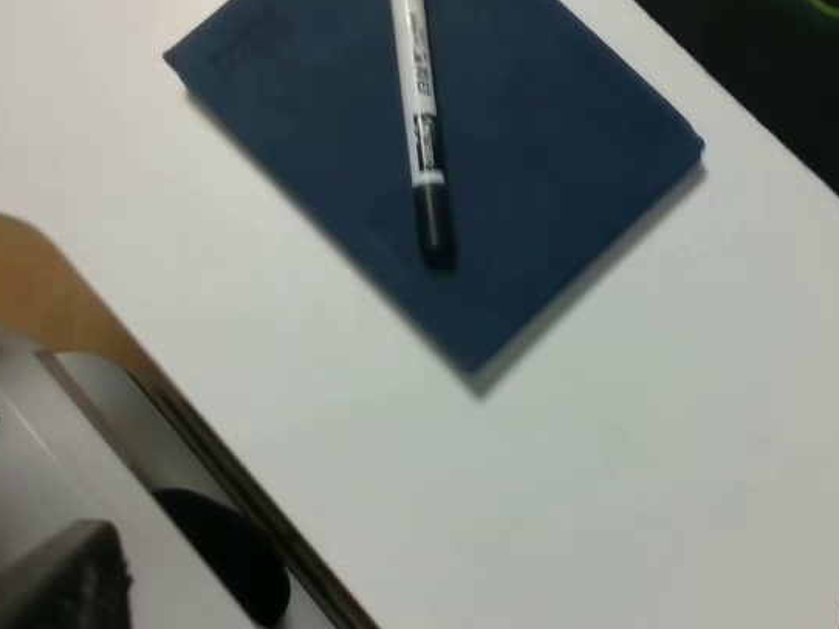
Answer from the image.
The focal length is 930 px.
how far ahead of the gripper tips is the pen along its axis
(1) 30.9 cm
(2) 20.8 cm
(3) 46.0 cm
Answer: 1
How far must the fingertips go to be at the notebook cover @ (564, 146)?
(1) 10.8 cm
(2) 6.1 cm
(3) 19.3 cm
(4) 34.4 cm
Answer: 4
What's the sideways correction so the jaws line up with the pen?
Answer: Left: 0.7 cm.
